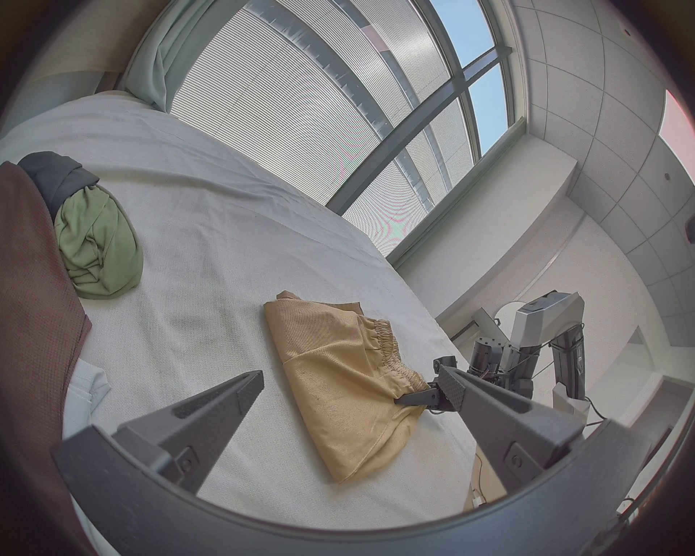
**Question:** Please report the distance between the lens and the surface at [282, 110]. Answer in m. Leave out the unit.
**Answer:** 0.79

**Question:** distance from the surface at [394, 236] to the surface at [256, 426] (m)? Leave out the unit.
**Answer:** 2.05

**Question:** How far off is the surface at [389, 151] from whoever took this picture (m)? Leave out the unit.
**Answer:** 1.22

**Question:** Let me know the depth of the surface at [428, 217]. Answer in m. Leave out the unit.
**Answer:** 1.90

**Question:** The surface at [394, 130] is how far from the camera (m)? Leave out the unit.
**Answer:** 1.20

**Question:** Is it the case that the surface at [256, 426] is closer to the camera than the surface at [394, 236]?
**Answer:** Yes

